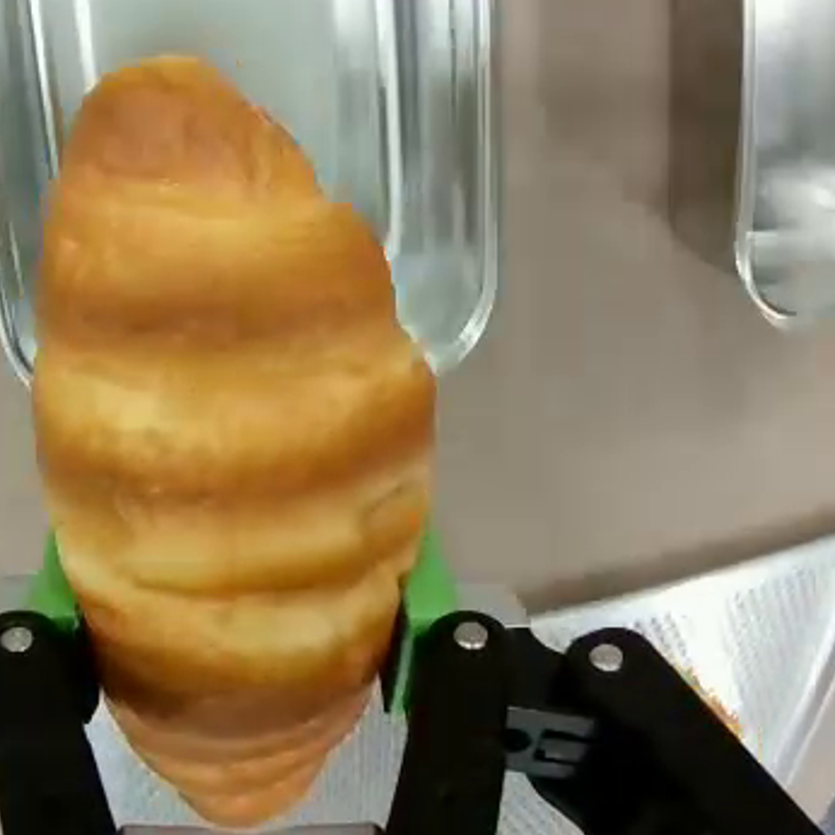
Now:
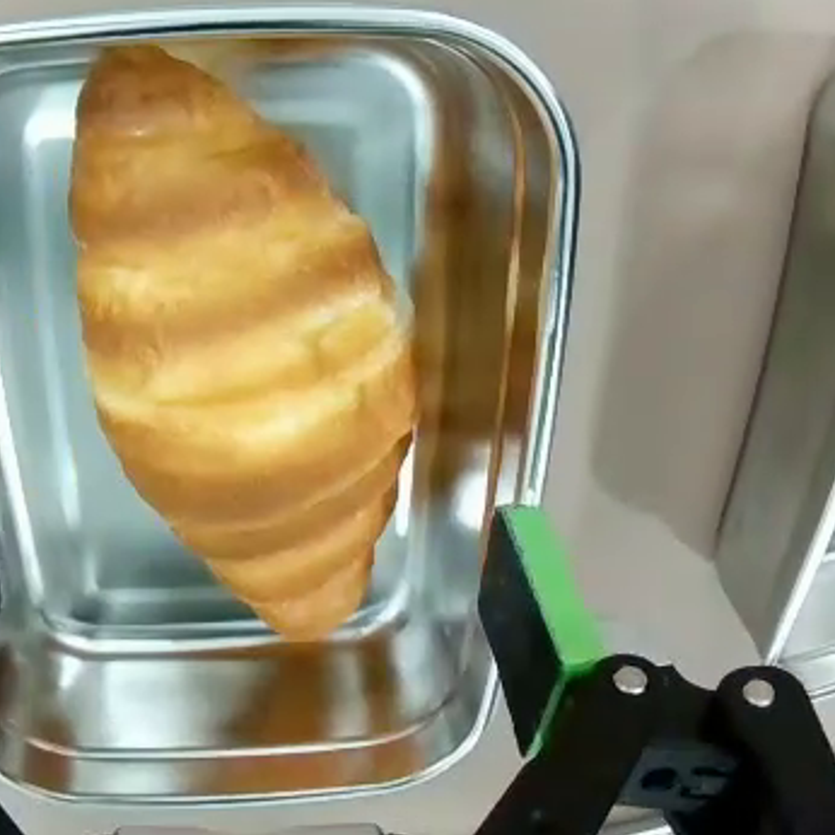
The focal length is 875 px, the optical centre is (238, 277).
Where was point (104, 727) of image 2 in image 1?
hidden
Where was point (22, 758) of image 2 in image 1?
hidden
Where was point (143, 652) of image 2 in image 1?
hidden
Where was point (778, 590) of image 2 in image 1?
[726, 180]
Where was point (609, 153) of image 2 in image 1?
out of view
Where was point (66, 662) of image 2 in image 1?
hidden
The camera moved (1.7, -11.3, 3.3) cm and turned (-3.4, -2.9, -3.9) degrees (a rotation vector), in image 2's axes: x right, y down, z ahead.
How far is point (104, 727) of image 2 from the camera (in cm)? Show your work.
Match in image 1: hidden, so can't triangulate
Estimated depth ≈ 21.0 cm
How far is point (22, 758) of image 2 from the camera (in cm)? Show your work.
Match in image 1: hidden, so can't triangulate
Estimated depth ≈ 19.5 cm
